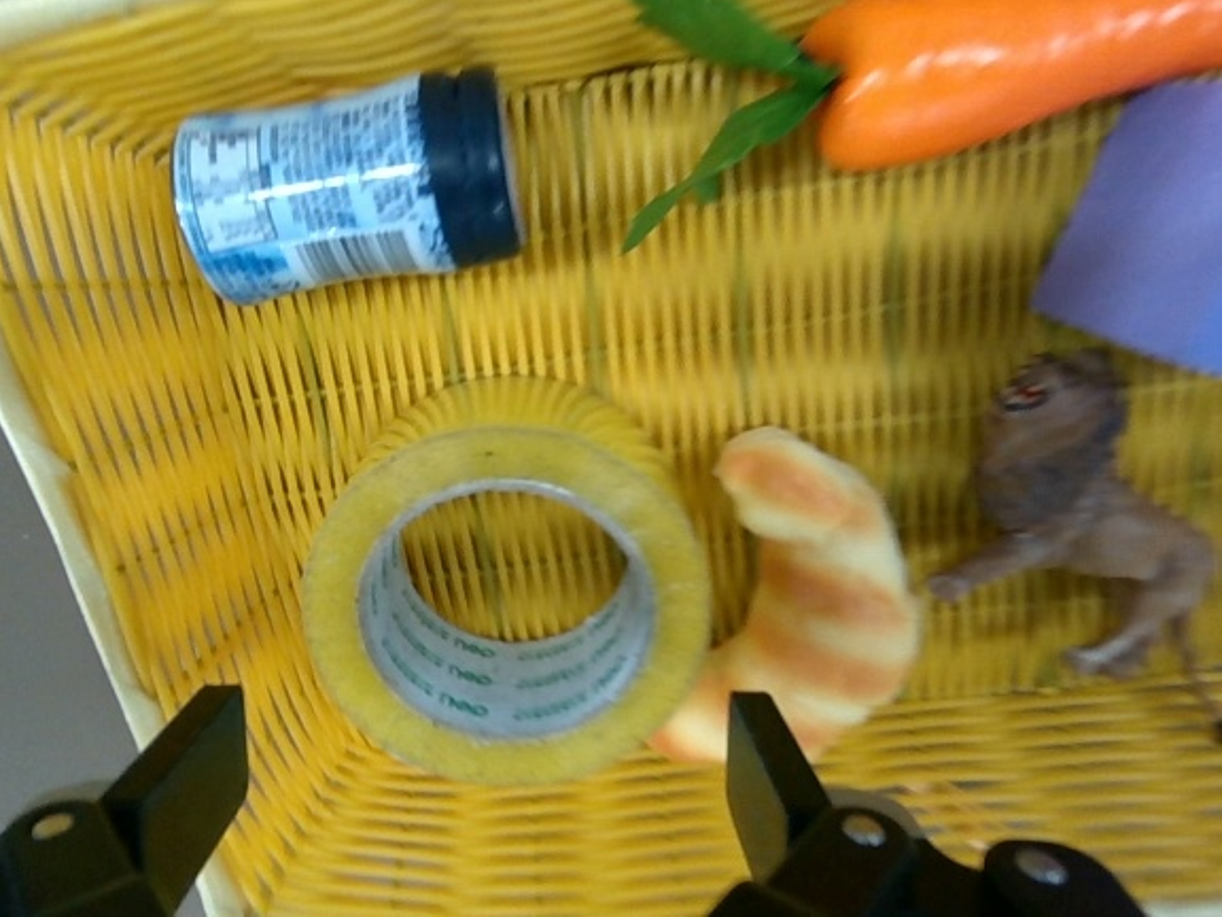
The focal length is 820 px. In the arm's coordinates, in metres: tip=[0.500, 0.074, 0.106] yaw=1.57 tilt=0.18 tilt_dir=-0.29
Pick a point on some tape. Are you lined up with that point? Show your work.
Tape: at (469, 705)
Going straight down, the gripper lands at: (528, 499)
Error right in the image ~ -0.016 m
Error up in the image ~ -0.050 m
Image right, in the arm's axes = (cos(yaw), sin(yaw)) = (cos(1.57), sin(1.57)) = (0.001, 1.000)
Image up, in the arm's axes = (-sin(yaw), cos(yaw)) = (-1.000, 0.001)
Move = error right * image right + error up * image up = -0.016 * (0.001, 1.000) + (-0.050) * (-1.000, 0.001) = (0.050, -0.016) m
Goal = tip + move = (0.500, 0.074) + (0.050, -0.016) = (0.550, 0.058) m
Distance to move = sqrt(0.050**2 + (-0.016)**2) = 0.052 m
Lined up (within 0.02 m)? 0.052 >= 0.02, so no
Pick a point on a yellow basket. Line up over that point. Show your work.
Yellow basket: at (847, 310)
Going straight down, the gripper lands at: (528, 499)
Error right in the image ~ 0.096 m
Error up in the image ~ 0.062 m
Image right, in the arm's axes = (cos(yaw), sin(yaw)) = (cos(1.57), sin(1.57)) = (0.001, 1.000)
Image up, in the arm's axes = (-sin(yaw), cos(yaw)) = (-1.000, 0.001)
Move = error right * image right + error up * image up = 0.096 * (0.001, 1.000) + 0.062 * (-1.000, 0.001) = (-0.062, 0.096) m
Goal = tip + move = (0.500, 0.074) + (-0.062, 0.096) = (0.438, 0.170) m
Distance to move = sqrt((-0.062)**2 + 0.096**2) = 0.114 m
Lined up before the move (within 0.02 m)? 0.114 >= 0.02, so no
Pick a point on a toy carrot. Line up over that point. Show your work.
Toy carrot: at (940, 68)
Going straight down, the gripper lands at: (528, 499)
Error right in the image ~ 0.100 m
Error up in the image ~ 0.125 m
Image right, in the arm's axes = (cos(yaw), sin(yaw)) = (cos(1.57), sin(1.57)) = (0.001, 1.000)
Image up, in the arm's axes = (-sin(yaw), cos(yaw)) = (-1.000, 0.001)
Move = error right * image right + error up * image up = 0.100 * (0.001, 1.000) + 0.125 * (-1.000, 0.001) = (-0.125, 0.100) m
Goal = tip + move = (0.500, 0.074) + (-0.125, 0.100) = (0.375, 0.174) m
Distance to move = sqrt((-0.125)**2 + 0.100**2) = 0.160 m
Lined up before the move (within 0.02 m)? 0.160 >= 0.02, so no
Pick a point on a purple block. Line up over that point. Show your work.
Purple block: at (1133, 270)
Going straight down, the gripper lands at: (528, 499)
Error right in the image ~ 0.151 m
Error up in the image ~ 0.079 m
Image right, in the arm's axes = (cos(yaw), sin(yaw)) = (cos(1.57), sin(1.57)) = (0.001, 1.000)
Image up, in the arm's axes = (-sin(yaw), cos(yaw)) = (-1.000, 0.001)
Move = error right * image right + error up * image up = 0.151 * (0.001, 1.000) + 0.079 * (-1.000, 0.001) = (-0.079, 0.151) m
Goal = tip + move = (0.500, 0.074) + (-0.079, 0.151) = (0.421, 0.225) m
Distance to move = sqrt((-0.079)**2 + 0.151**2) = 0.170 m
Lined up before the move (within 0.02 m)? 0.170 >= 0.02, so no
